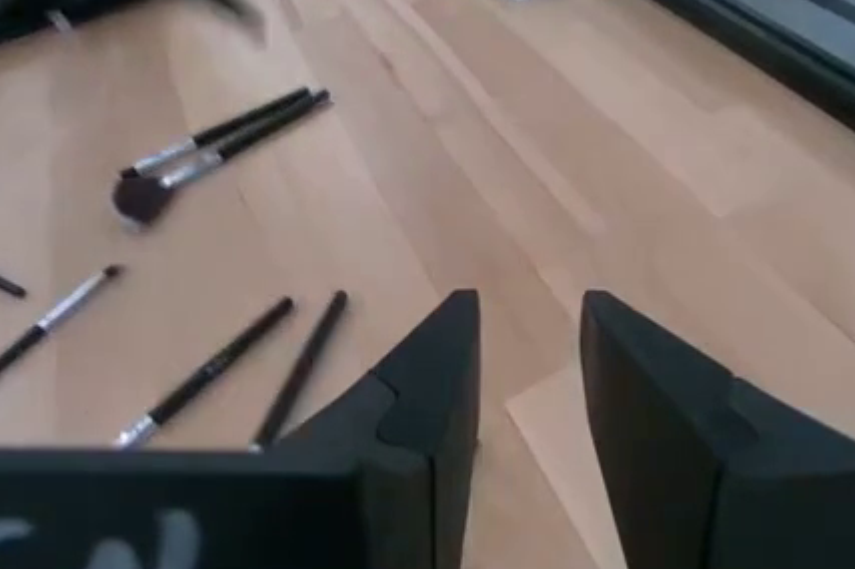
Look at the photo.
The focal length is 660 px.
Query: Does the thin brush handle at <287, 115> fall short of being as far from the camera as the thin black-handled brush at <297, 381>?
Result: no
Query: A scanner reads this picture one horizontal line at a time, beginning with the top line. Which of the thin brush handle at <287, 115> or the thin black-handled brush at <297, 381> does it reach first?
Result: the thin brush handle
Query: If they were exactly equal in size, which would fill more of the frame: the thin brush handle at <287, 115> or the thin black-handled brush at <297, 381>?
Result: the thin black-handled brush
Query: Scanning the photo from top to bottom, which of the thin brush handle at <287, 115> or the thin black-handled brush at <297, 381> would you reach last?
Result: the thin black-handled brush
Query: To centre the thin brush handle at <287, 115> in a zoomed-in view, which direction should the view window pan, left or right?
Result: left
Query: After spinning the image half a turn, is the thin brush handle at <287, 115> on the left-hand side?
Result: no
